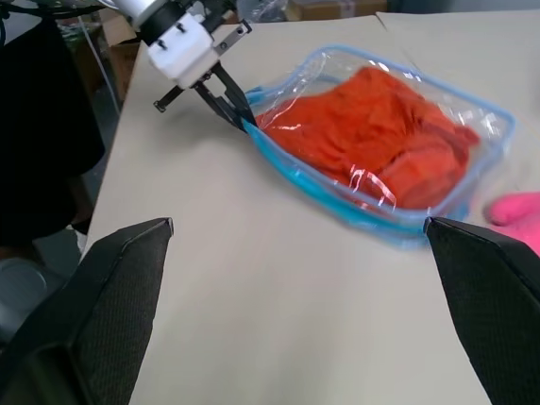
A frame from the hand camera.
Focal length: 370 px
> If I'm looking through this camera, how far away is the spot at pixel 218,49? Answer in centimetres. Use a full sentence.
From where the picture was taken, the spot at pixel 218,49 is about 34 centimeters away.
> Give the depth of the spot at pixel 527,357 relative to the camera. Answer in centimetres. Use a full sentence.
The distance from the camera to the spot at pixel 527,357 is 6 centimeters.
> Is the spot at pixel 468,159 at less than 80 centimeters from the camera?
yes
